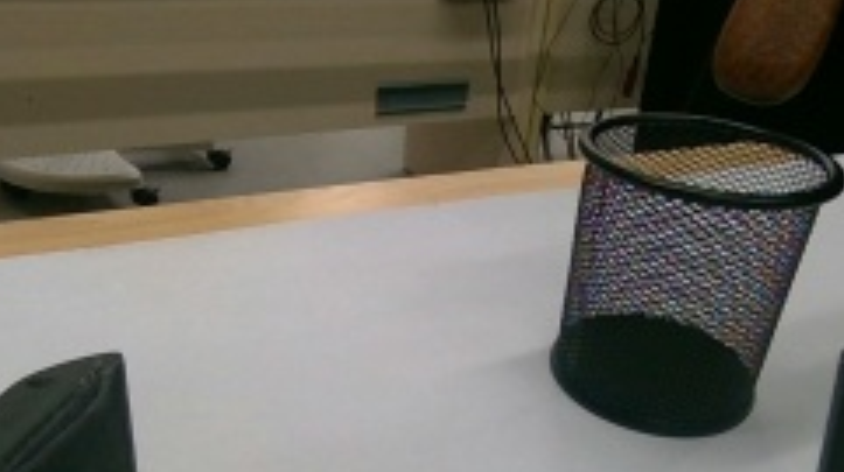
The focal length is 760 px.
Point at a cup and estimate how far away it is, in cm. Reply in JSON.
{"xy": [691, 277], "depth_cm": 25.4}
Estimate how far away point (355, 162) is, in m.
2.26
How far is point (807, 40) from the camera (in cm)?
22.9
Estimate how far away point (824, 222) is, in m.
0.48
